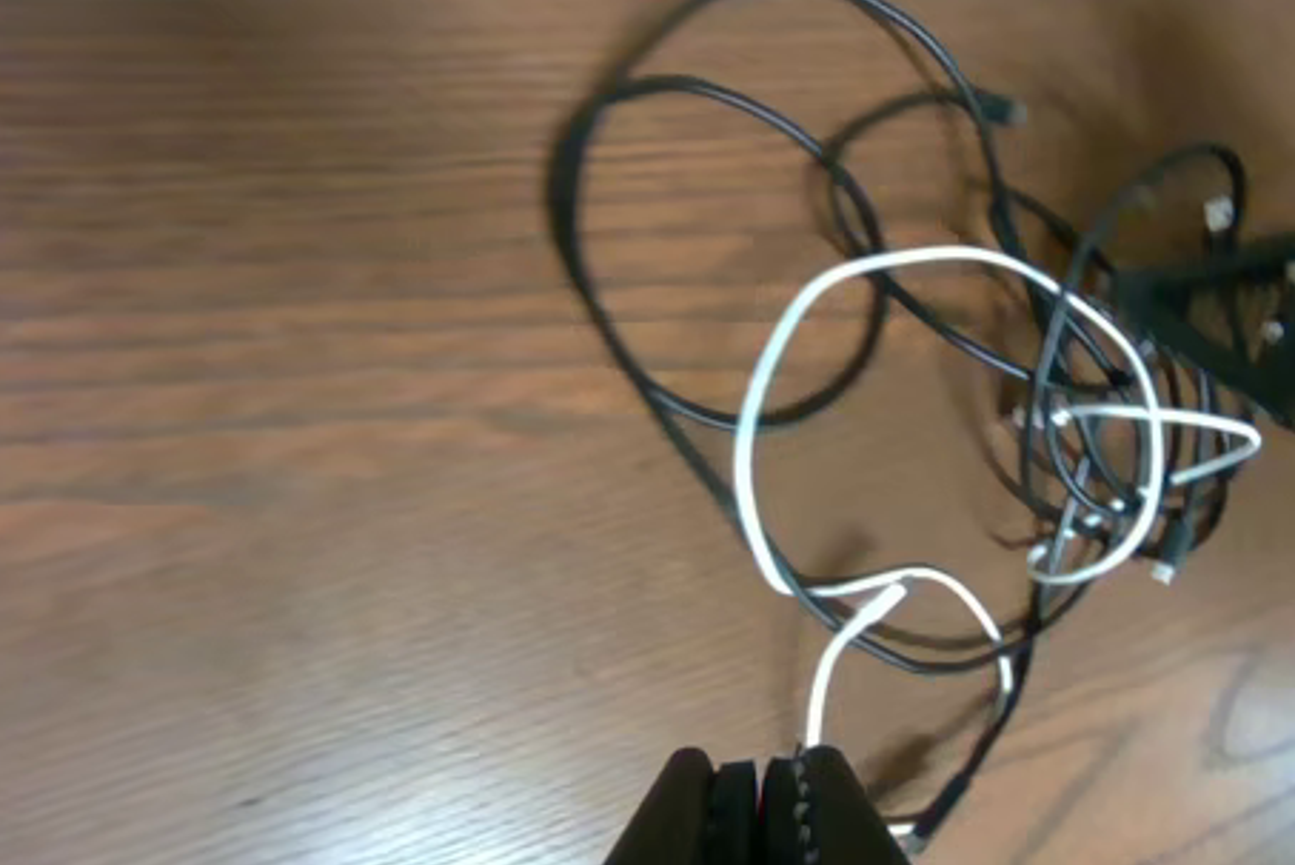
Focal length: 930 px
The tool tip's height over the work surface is 21 centimetres.
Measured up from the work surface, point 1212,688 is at 0 centimetres.
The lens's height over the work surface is 30 centimetres.
